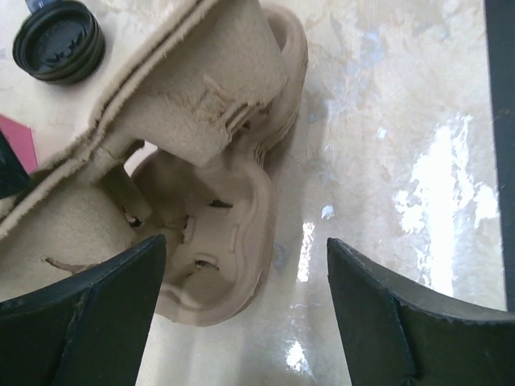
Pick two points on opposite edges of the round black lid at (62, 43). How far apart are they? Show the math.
Real size ≈ 9.4 cm
Edges: (27, 18), (96, 67)
Apparent size = √((96 - 27)² + (67 - 18)²) = 85 px
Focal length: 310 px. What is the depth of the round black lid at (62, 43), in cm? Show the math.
Distance = focal length · real size / apparent size = 310 · 9.4 / 85 = 34.3 cm
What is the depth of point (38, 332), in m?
0.063
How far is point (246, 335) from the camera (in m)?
0.223
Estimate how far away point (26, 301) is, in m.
0.076
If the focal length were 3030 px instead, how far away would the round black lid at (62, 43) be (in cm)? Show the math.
Distance = focal length · real size / apparent size = 3030 · 9.4 / 85 = 335.1 cm
